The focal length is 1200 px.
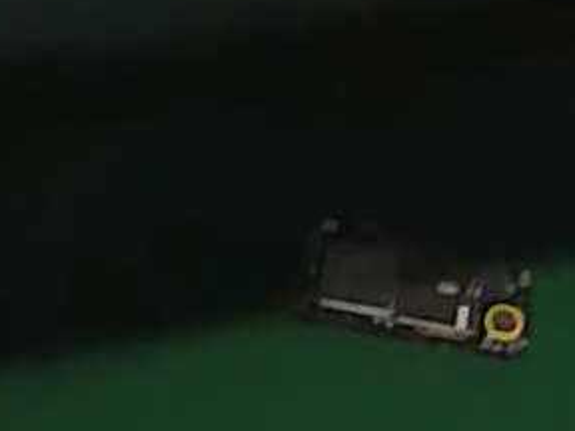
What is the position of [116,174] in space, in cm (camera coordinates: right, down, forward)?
(-9.6, -2.4, 70.2)

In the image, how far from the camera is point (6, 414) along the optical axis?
69.0cm

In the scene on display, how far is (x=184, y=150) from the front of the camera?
2.298 feet

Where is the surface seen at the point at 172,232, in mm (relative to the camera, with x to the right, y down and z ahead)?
(-64, 9, 700)

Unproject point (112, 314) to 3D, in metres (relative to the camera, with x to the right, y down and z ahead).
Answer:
(-0.097, 0.055, 0.697)

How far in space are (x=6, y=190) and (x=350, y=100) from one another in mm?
200

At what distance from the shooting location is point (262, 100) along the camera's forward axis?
0.70 meters

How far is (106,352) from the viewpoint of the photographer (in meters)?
0.70

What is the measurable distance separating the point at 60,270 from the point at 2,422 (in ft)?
0.29

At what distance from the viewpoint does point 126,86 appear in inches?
27.61

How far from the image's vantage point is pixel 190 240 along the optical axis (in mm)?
699

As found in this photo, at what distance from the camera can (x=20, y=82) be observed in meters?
0.70

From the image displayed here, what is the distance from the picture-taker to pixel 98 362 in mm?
696

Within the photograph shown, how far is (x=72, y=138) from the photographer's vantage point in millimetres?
704

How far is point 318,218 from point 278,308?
5.6 cm

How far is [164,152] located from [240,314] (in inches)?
4.03

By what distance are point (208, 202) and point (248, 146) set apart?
3.9 centimetres

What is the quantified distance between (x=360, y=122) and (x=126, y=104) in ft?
0.44
